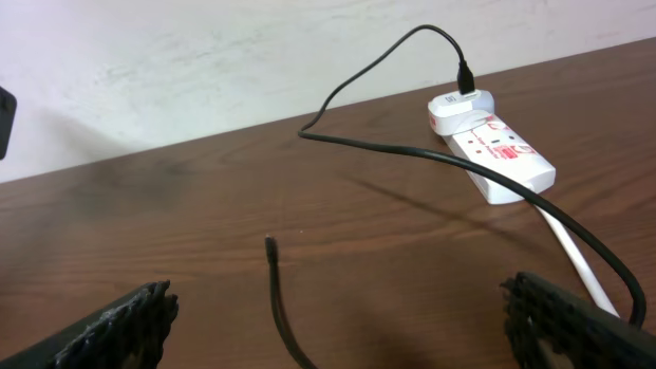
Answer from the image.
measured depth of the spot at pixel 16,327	35 centimeters
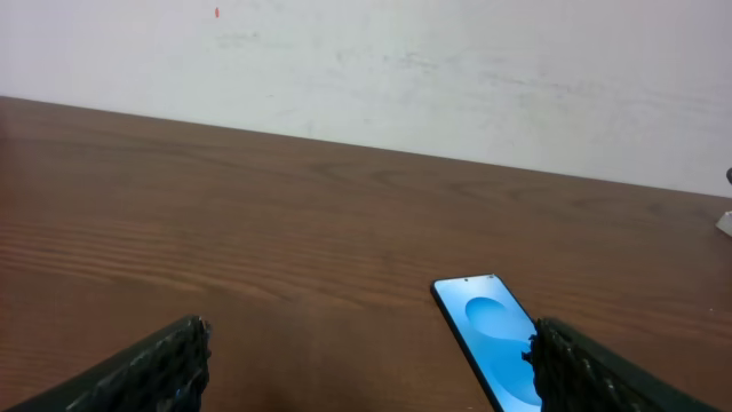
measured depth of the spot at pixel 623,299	38 centimeters
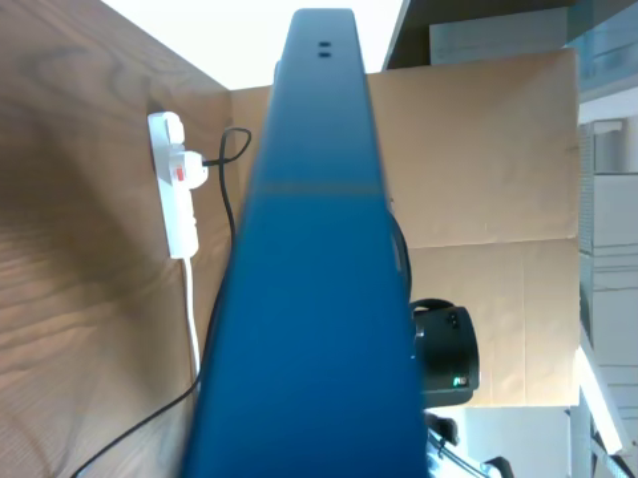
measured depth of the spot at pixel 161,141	58 centimeters
